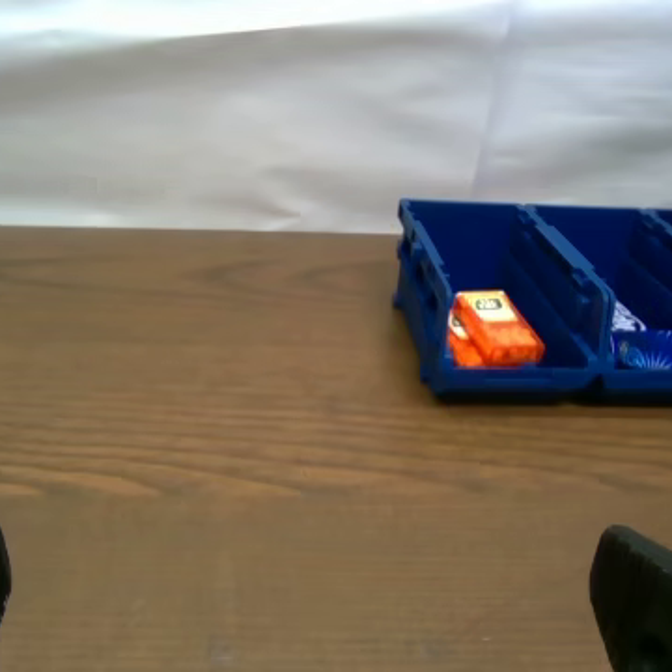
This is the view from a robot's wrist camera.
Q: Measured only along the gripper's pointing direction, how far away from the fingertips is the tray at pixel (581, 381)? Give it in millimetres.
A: Approximately 259 millimetres
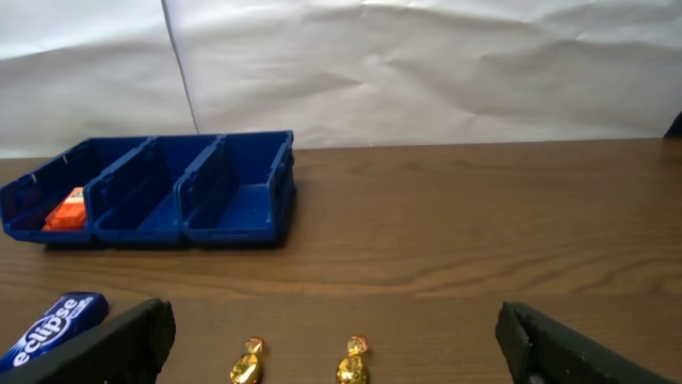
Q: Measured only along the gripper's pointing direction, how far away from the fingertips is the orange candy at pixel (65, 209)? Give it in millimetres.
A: Approximately 262 millimetres
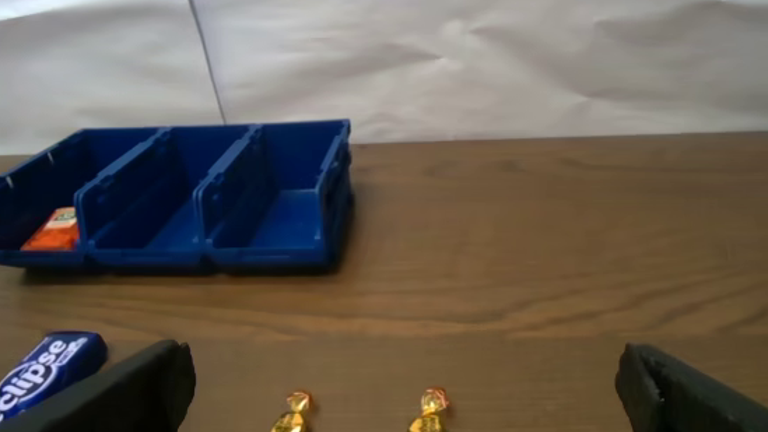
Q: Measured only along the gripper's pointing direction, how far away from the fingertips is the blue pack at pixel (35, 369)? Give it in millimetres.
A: Approximately 122 millimetres
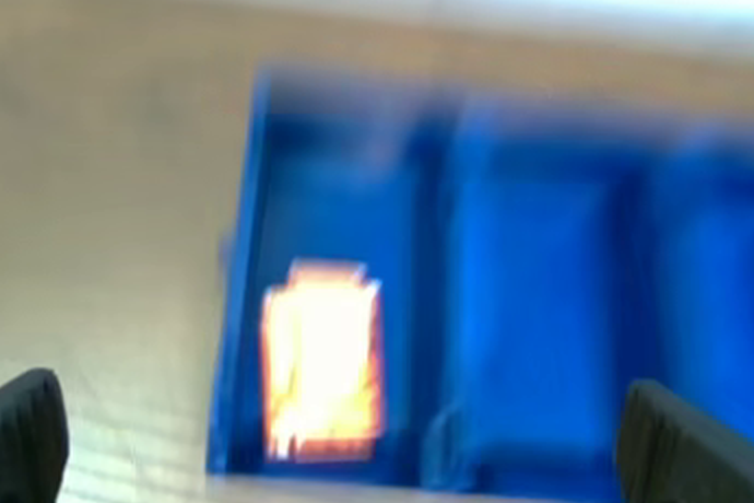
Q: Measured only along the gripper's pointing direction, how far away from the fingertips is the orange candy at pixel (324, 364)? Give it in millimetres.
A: Approximately 204 millimetres
